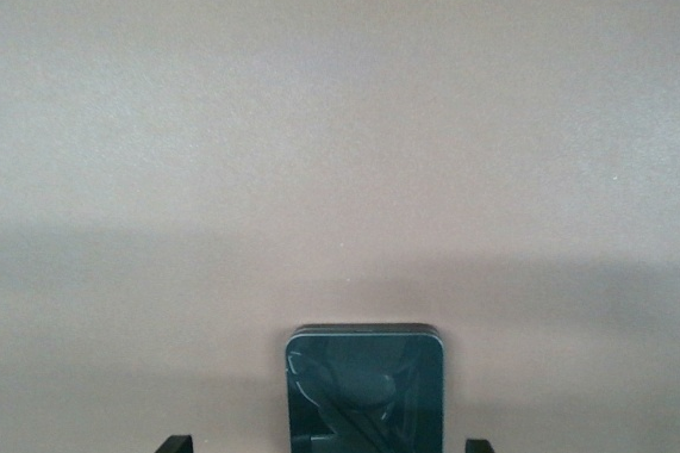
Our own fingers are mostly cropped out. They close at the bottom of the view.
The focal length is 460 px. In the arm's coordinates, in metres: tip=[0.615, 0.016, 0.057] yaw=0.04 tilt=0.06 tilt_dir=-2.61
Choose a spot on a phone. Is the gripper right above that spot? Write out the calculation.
Phone: pixel (366, 413)
Going straight down, the gripper lands at: (344, 399)
Gap right in the image ≈ 0.011 m
Gap up in the image ≈ -0.007 m
Image right, in the arm's axes = (cos(yaw), sin(yaw)) = (cos(0.04), sin(0.04)) = (0.999, 0.040)
Image up, in the arm's axes = (-sin(yaw), cos(yaw)) = (-0.040, 0.999)
Move = gap right · image right + gap up · image up = 0.011 · (0.999, 0.040) + (-0.007) · (-0.040, 0.999) = (0.011, -0.007) m
Goal = tip + move = (0.615, 0.016) + (0.011, -0.007) = (0.626, 0.009) m
Length of the move = √(0.011² + (-0.007)²) = 0.013 m
Lined up (within 0.02 m)? 0.013 < 0.02, so yes
